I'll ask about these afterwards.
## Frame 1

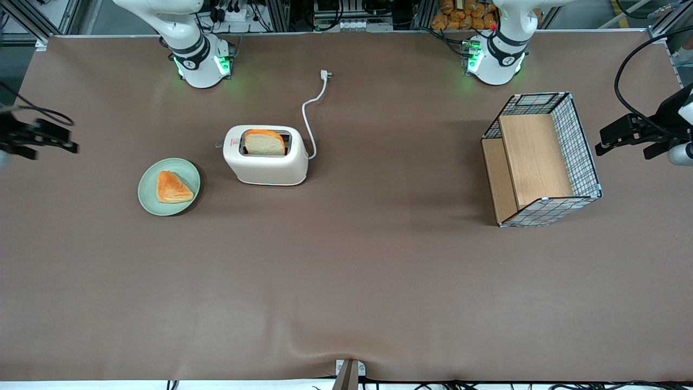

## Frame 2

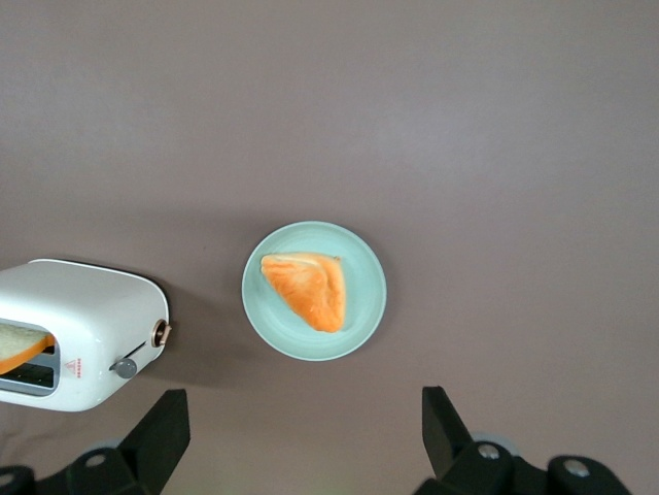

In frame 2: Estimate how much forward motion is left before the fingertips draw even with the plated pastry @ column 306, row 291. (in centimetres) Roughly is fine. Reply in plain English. For the fingertips to be even with the plated pastry @ column 306, row 291, the arm must advance 37 centimeters.
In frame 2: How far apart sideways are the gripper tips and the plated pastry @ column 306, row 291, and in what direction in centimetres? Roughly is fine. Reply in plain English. The horizontal offset in the image from the tool tip to the plated pastry @ column 306, row 291 is 3 centimeters to the left.
